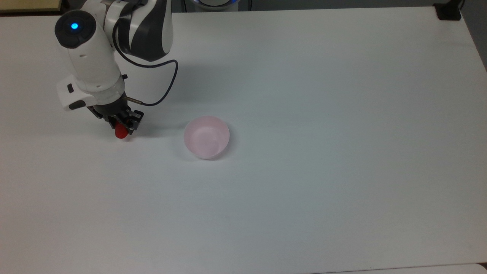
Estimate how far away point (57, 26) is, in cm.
56.2
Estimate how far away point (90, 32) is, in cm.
56.1
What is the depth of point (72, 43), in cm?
55.6
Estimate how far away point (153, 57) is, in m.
0.661
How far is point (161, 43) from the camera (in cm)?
64.1
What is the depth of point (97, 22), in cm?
57.4
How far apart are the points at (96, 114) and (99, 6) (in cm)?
29.4
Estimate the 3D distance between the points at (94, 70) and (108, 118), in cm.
23.2
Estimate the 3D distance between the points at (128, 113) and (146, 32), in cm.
22.8
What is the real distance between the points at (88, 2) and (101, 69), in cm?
13.1
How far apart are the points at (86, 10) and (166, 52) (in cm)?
15.4
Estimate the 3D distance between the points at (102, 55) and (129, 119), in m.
0.268
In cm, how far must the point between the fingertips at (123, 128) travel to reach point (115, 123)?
2.2
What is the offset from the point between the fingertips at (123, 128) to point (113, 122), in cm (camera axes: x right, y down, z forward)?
-1.9, -1.3, -2.1
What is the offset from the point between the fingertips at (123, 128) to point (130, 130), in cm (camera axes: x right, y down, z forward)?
2.4, 0.7, -2.0
